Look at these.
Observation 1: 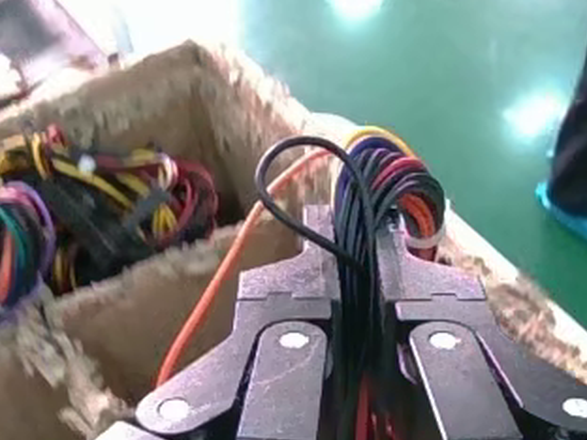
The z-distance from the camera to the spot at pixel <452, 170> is 165 centimeters.
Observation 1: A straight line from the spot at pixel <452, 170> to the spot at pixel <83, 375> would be 146 centimeters long.
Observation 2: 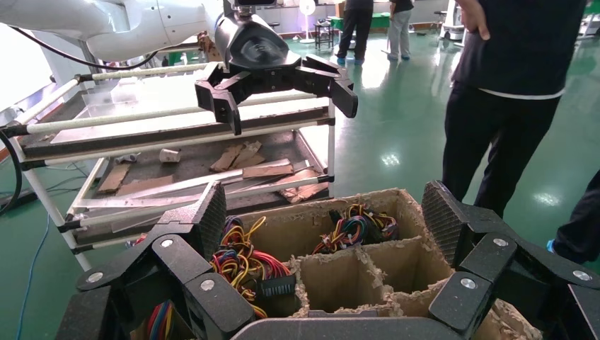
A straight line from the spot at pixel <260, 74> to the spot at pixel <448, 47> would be 610 centimeters long.
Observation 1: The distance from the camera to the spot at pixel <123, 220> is 26 centimeters.
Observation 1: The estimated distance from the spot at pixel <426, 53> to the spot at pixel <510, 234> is 60 centimeters.
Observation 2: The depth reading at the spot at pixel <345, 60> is 487 centimeters.
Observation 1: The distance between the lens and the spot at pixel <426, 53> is 193 centimeters.
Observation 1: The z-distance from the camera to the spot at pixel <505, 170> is 163 centimeters.
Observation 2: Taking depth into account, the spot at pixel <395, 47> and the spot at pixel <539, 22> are 439 centimeters apart.
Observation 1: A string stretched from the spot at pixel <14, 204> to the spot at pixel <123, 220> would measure 3 centimeters.
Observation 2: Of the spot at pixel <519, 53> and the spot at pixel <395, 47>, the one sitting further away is the spot at pixel <395, 47>.
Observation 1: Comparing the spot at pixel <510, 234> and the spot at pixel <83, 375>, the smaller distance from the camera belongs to the spot at pixel <83, 375>.
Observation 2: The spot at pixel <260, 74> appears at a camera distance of 32 centimeters.
